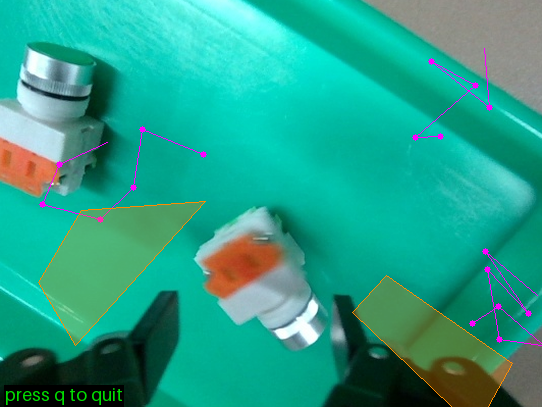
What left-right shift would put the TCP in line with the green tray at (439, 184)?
Right: 8.1 centimeters

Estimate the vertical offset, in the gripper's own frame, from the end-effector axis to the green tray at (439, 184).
Up: 5.8 centimeters

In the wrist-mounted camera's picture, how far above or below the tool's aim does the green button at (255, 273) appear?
Up: 2.1 centimeters

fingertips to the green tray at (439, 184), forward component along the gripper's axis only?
Approximately 1.4 centimeters

